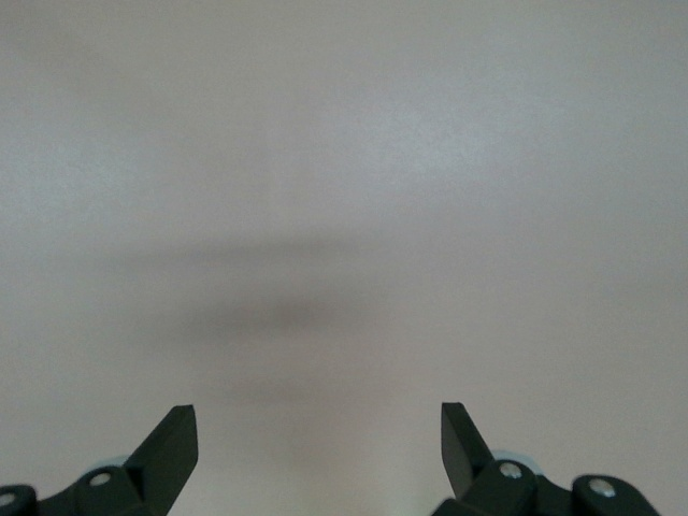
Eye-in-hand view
Question: Depth reading at the surface at column 382, row 330? Tell me briefly.
Answer: Close to 0.598m.

Question: distance camera the surface at column 663, row 208
Tell me briefly.
Answer: Looks like 0.552m.

Question: What is the distance between the camera and the surface at column 413, row 467? Tell me briefly.
Answer: About 0.635m.

Question: From where this photo was taken, how far away is the surface at column 469, row 325? Tell me briefly.
Answer: Close to 0.591m.

Question: What's the range from the camera to the surface at column 49, row 56? Tell me briefly.
Answer: The camera is 0.549m from the surface at column 49, row 56.

Question: I need the actual distance from the surface at column 663, row 208 to the surface at column 424, row 161, not the on-screen one. Tell me briefly.
Answer: About 0.327m, straight-line.

